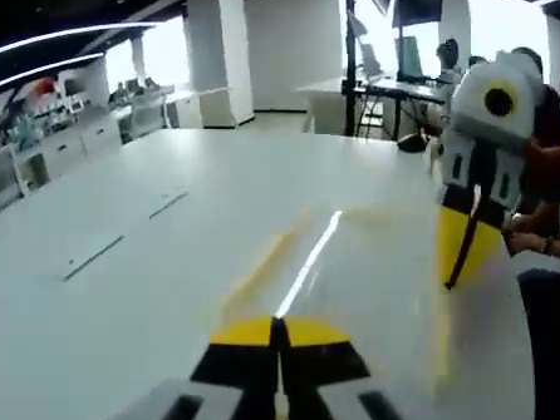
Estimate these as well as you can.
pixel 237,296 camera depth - 0.28 metres
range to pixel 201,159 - 0.68 metres
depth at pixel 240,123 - 4.42 metres
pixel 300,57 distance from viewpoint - 4.38 metres
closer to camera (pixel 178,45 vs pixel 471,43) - Pixel 471,43
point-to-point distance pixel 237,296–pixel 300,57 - 5.08 metres
